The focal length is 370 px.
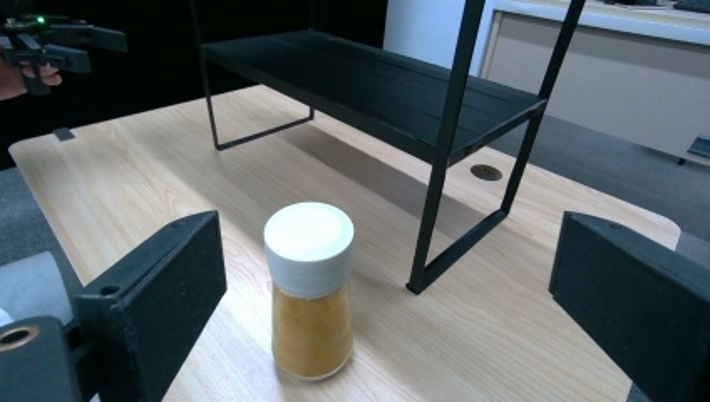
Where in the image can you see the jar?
(308,290)

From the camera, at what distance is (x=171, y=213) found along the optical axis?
481 mm
